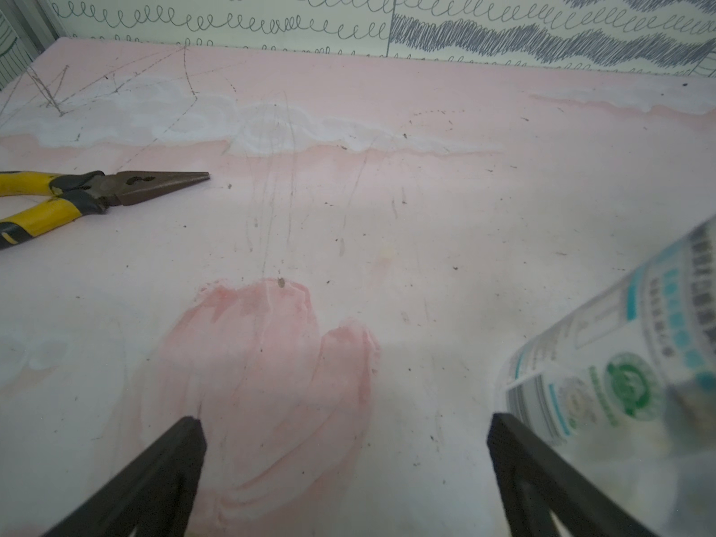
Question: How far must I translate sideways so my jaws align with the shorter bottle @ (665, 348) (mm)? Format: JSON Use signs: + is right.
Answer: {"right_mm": 78}

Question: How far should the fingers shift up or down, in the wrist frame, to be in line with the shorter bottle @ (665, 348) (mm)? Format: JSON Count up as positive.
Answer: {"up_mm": 37}

